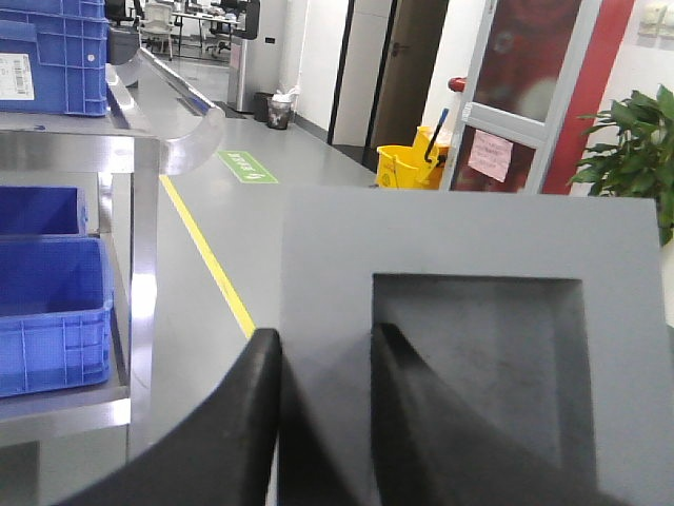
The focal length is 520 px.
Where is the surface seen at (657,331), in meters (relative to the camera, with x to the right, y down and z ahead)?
(0.079, 0.024, 0.124)

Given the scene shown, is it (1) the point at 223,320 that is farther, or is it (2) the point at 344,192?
(1) the point at 223,320

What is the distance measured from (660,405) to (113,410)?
3.193 ft

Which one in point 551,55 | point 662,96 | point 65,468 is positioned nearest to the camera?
point 65,468

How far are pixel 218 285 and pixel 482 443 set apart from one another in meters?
2.480

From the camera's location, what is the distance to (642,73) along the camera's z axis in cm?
245.7

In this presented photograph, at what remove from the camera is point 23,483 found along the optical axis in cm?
127.7

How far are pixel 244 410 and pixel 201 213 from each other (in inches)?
119.08

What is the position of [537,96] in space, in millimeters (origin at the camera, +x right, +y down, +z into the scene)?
(1110, -700, 2741)

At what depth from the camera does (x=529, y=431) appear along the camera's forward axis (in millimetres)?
128

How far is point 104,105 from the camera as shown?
0.966 metres

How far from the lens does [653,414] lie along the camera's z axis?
0.120 meters

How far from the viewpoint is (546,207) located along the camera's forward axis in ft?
0.413

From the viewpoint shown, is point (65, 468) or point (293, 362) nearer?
point (293, 362)

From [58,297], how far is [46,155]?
51.2cm

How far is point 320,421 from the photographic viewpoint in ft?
0.374

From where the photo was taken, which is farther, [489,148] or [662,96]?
[489,148]

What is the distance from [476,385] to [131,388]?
918 mm

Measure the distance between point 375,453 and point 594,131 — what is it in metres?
2.636

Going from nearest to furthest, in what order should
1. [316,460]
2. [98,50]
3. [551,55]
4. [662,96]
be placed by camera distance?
1. [316,460]
2. [98,50]
3. [662,96]
4. [551,55]

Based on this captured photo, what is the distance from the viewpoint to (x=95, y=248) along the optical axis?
3.654 feet

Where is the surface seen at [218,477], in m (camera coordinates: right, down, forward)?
(-0.013, 0.030, 0.064)

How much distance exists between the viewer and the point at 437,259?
118mm
